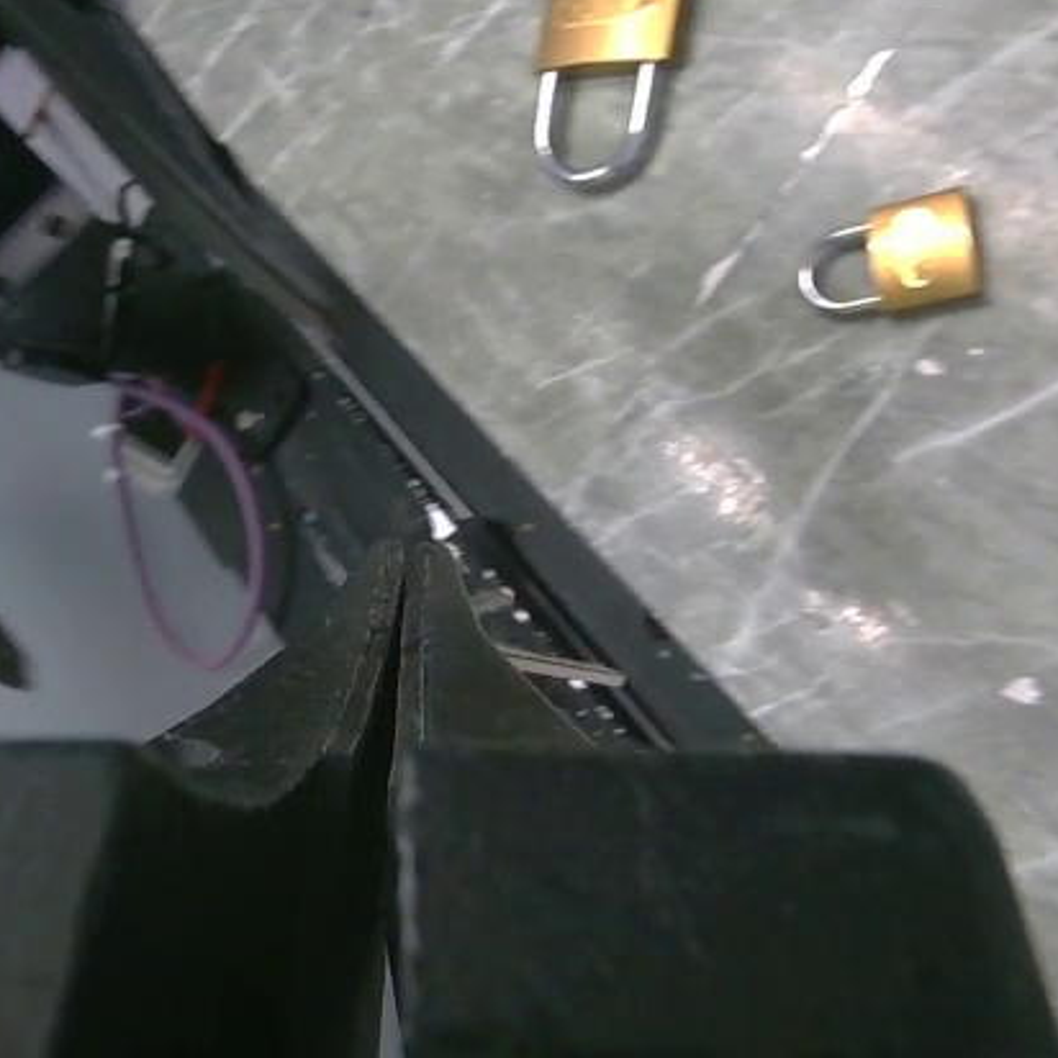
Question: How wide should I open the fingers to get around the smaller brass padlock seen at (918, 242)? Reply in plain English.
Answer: 0.035 m

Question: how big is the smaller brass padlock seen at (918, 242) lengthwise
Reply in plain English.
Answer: Looks like 0.060 m.

